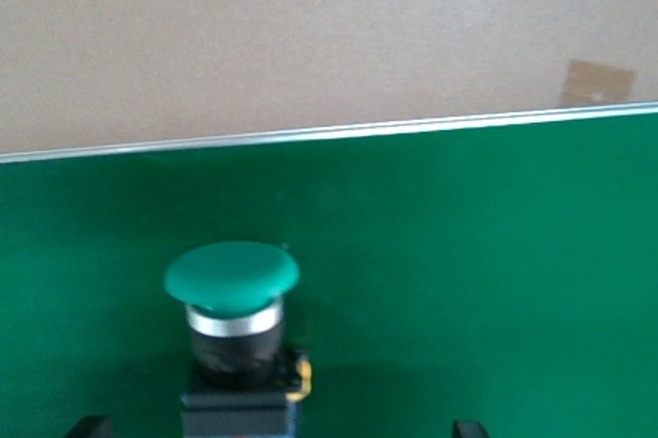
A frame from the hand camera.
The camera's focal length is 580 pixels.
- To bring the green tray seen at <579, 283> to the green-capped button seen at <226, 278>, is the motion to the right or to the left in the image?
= left
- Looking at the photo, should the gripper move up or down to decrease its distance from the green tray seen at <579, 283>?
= up
